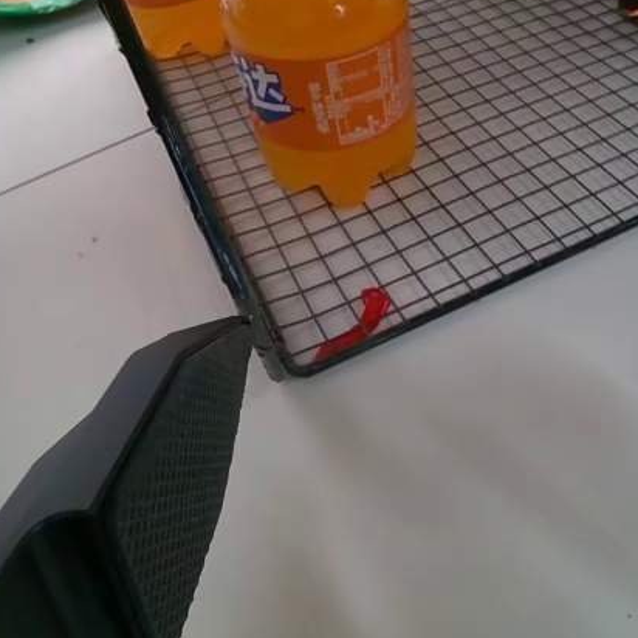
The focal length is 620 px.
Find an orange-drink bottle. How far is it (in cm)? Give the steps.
Position in the image: (318, 42)
Edges: (235, 58), (411, 48)
Span in the image = √((411 - 235)² + (58 - 48)²) = 176 px
True span ≈ 5.9 cm
Distance from the camera = focal length × true span / span in the image = 620 × 5.9 / 176 = 20.8 cm
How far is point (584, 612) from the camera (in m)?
0.139
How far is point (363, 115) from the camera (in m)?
0.210
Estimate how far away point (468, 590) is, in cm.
14.5
